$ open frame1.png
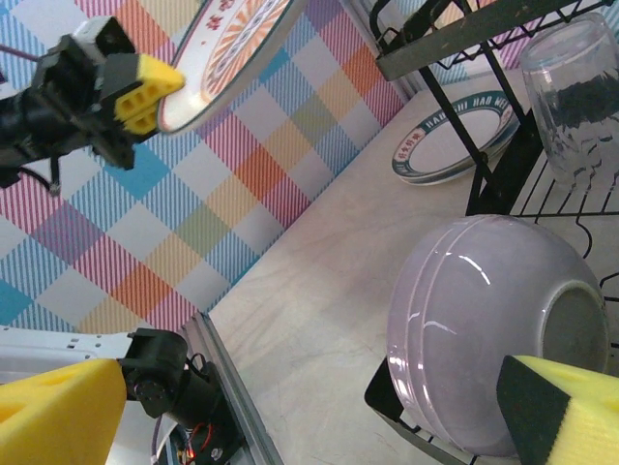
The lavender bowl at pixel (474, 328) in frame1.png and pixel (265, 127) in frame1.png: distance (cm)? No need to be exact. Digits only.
71
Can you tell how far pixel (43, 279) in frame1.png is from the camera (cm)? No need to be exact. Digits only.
70
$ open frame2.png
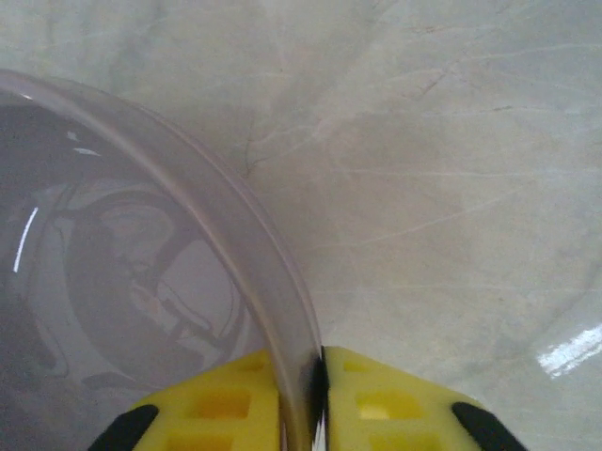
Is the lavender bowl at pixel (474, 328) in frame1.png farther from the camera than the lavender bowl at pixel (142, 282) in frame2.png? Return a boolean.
true
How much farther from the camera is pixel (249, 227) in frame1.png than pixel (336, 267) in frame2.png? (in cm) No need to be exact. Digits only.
71
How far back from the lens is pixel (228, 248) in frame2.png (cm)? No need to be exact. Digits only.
7
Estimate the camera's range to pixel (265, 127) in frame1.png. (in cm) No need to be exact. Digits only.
82
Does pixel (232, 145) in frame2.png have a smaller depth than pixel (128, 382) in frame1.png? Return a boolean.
true
